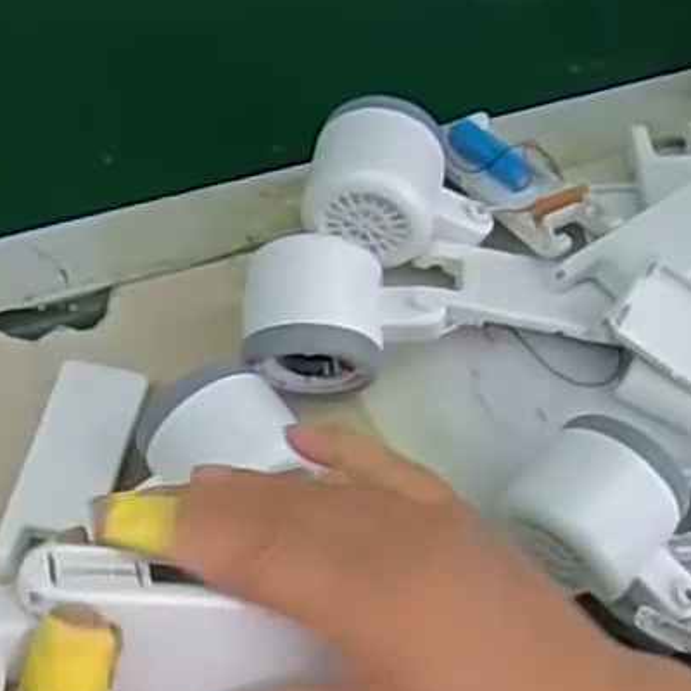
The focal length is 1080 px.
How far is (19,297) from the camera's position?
494mm

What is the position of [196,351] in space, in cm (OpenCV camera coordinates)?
(-6.6, 0.3, 47.3)

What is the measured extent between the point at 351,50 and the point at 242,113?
0.07 meters

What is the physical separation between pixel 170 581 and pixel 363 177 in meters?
0.24

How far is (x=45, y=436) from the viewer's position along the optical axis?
446mm

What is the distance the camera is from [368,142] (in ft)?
1.56

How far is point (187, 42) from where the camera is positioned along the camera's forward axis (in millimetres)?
669

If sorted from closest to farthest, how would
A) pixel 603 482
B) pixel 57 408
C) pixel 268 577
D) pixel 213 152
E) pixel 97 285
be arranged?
1. pixel 268 577
2. pixel 603 482
3. pixel 57 408
4. pixel 97 285
5. pixel 213 152

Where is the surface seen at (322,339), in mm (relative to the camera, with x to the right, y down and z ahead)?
(-10, -2, 448)

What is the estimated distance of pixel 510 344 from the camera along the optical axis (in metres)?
0.49

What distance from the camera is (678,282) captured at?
464 mm

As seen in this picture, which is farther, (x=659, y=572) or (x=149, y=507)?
(x=659, y=572)

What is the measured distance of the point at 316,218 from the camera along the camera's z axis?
0.48 m

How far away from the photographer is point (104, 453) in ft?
1.46

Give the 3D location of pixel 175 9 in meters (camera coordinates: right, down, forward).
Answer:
(-0.102, -0.198, 0.668)

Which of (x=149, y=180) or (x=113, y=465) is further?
(x=149, y=180)

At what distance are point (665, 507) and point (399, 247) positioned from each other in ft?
0.52

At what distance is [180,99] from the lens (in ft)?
2.19

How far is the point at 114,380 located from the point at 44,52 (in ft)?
0.99

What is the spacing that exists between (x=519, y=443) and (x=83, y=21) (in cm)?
38.5

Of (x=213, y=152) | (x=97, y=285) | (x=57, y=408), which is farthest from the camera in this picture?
(x=213, y=152)

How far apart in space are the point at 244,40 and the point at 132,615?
46.7cm

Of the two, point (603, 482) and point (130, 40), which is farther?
point (130, 40)
